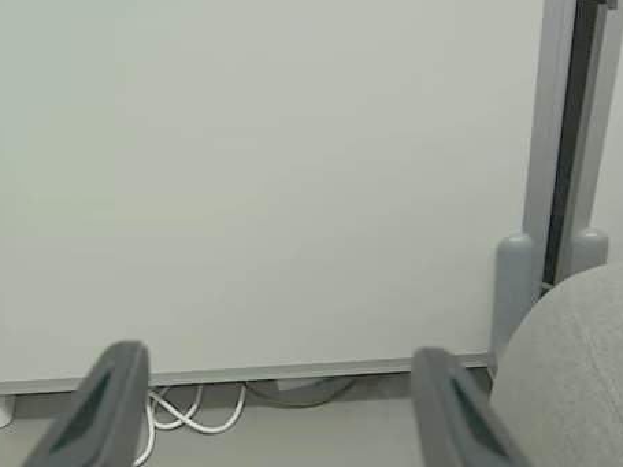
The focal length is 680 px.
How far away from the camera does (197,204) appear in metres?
0.74

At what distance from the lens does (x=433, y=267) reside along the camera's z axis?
77.6 cm

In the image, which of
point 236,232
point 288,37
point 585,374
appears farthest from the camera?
point 236,232

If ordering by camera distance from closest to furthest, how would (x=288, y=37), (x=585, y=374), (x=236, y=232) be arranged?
(x=585, y=374) < (x=288, y=37) < (x=236, y=232)

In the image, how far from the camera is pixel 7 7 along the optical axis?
0.65 m

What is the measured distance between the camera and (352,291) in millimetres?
787

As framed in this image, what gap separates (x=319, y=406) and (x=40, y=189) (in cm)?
43.9

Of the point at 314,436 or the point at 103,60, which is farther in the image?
the point at 314,436

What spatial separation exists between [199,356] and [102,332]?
0.12m

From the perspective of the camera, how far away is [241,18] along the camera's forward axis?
25.98 inches

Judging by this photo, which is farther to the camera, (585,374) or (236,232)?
(236,232)

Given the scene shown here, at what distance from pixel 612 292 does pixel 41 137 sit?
22.20 inches

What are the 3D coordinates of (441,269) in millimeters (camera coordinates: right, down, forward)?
(148, 42, 778)

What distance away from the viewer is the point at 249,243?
75.9 cm

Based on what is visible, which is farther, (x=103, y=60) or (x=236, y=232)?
(x=236, y=232)

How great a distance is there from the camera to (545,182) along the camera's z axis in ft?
2.41

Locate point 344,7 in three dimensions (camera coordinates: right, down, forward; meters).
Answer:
(0.029, -0.207, 0.657)

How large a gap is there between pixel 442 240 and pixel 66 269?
435mm

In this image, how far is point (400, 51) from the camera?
67.5 cm

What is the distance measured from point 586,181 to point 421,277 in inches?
7.93

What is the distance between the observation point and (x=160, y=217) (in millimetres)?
745

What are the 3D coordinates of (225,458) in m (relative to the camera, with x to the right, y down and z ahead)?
(-0.108, 0.278, 0.798)

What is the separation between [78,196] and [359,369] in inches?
15.50
